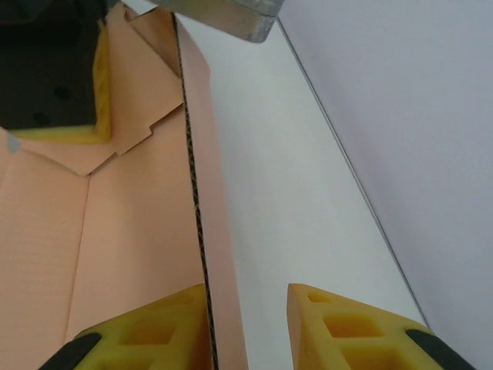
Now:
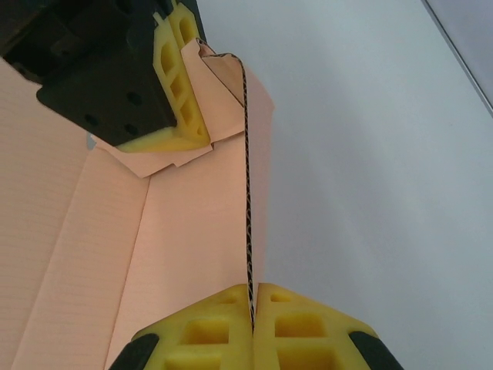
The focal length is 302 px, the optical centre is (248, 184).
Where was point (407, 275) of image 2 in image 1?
[269, 255]
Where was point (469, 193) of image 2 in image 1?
[314, 186]
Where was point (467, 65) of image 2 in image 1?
[311, 86]
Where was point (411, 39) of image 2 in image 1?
[271, 58]
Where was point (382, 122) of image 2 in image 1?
[248, 123]
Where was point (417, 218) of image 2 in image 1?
[277, 206]
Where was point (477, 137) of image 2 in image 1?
[319, 143]
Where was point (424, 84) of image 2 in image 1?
[281, 96]
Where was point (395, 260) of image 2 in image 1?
[259, 243]
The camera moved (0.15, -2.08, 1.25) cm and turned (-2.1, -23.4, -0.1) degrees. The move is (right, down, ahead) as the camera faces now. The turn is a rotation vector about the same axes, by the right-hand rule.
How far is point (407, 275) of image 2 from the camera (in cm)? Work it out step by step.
Match in image 1: (269, 255)
Lens distortion: small
Corrected for the turn = (269, 255) rotated by (2.1, 23.4, 0.1) degrees = (403, 251)
Parallax in y = 251 - 275 = -24 px
Pixels from centre = 251 - 184 = 67 px
Depth = (focal length * move down - pixels from centre * move ahead) / parallax = (302 * (-2.08) - 67 * 1.25) / (-24) = (-628.16 - 83.75) / (-24) = -711.91 / (-24) = 29.7 cm
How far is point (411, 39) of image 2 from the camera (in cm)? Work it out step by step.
Match in image 1: (271, 58)
Lens distortion: small
Corrected for the turn = (271, 58) rotated by (2.1, 23.4, 0.1) degrees = (409, 28)
Parallax in y = 28 - 39 = -11 px
Pixels from centre = 28 - 184 = -156 px
Depth = (focal length * move down - pixels from centre * move ahead) / parallax = (302 * (-2.08) - (-156) * 1.25) / (-11) = (-628.16 - (-195)) / (-11) = -433.16 / (-11) = 39.4 cm
